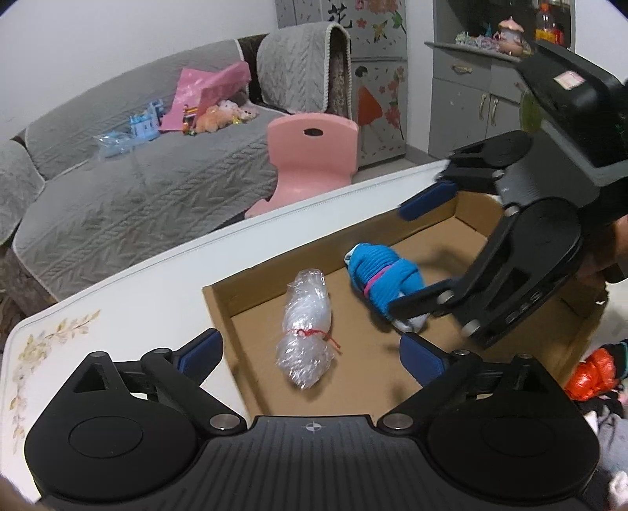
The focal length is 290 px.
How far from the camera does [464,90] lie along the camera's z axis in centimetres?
98.9

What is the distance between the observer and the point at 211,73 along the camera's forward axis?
3.535 feet

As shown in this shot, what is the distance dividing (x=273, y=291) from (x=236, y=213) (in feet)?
2.68

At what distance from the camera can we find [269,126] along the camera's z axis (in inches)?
30.65

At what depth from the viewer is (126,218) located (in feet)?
2.66

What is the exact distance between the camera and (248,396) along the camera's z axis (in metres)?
0.16

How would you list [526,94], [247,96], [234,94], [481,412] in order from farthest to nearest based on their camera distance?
[247,96], [234,94], [526,94], [481,412]

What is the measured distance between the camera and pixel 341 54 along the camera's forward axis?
84.0 centimetres

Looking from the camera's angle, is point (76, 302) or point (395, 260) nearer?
point (395, 260)

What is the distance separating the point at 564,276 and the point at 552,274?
0.040 ft

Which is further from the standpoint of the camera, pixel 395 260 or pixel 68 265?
pixel 68 265

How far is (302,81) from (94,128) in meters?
0.98

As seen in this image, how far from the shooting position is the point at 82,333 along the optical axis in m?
0.26

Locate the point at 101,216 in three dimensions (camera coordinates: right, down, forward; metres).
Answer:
(-0.680, -0.163, 0.759)

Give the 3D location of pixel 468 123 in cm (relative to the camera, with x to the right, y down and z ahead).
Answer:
(69.0, -64.2, 106.6)

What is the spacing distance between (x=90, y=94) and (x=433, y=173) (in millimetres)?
1463

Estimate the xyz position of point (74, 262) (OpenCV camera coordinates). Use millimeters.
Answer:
(-826, -17, 772)

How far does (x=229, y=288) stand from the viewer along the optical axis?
9.73 inches

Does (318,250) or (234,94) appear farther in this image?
(234,94)

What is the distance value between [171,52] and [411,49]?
1184mm

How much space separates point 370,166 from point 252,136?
0.77 m

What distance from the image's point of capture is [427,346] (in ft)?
0.41

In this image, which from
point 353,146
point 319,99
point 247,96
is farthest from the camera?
point 247,96
